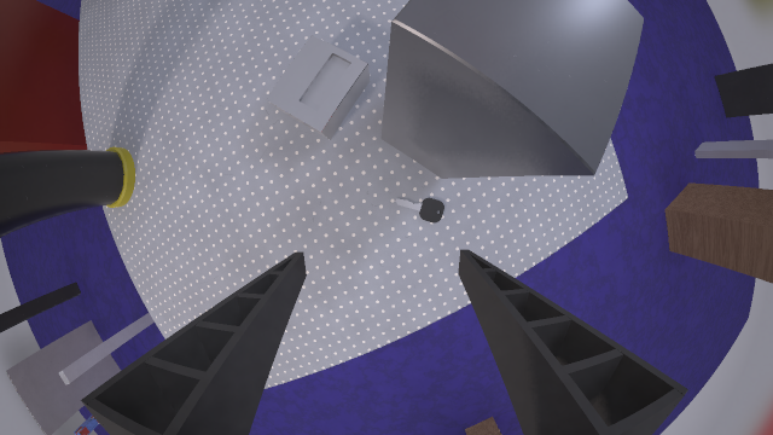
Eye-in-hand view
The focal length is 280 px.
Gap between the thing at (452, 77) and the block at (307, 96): 4.6cm
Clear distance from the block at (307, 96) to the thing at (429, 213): 9.7cm
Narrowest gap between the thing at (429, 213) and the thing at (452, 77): 2.4cm
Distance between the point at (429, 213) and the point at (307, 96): 17.6cm
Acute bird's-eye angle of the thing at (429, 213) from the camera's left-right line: 16°
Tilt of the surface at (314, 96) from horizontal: 1°
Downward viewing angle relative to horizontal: 83°
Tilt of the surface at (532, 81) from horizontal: 0°
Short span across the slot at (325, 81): 2.2cm
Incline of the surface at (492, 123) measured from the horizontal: 90°
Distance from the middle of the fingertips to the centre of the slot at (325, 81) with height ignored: 15.0cm
